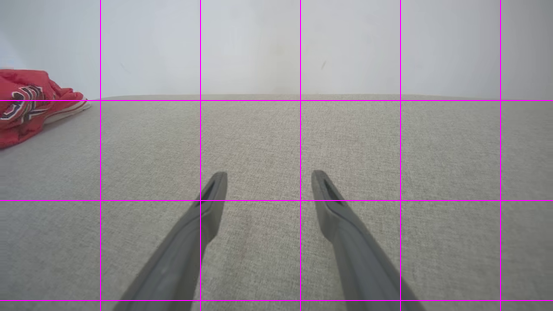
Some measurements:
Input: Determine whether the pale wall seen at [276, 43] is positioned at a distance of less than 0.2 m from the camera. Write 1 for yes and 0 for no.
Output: 0
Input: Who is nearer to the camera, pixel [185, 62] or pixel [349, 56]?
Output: Pixel [349, 56].
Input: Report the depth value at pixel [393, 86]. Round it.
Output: Roughly 0.43 m.
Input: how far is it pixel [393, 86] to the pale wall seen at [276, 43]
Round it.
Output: Roughly 0.26 m.
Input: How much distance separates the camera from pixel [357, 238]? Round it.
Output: Roughly 0.07 m.
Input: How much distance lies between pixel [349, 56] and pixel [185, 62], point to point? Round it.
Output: Roughly 0.40 m.
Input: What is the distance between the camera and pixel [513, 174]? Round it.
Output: Roughly 0.14 m.
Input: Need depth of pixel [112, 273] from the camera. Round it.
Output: Roughly 0.12 m.
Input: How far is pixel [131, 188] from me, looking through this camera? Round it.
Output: Roughly 0.17 m.
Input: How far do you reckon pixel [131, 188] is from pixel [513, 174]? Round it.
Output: Roughly 0.29 m.
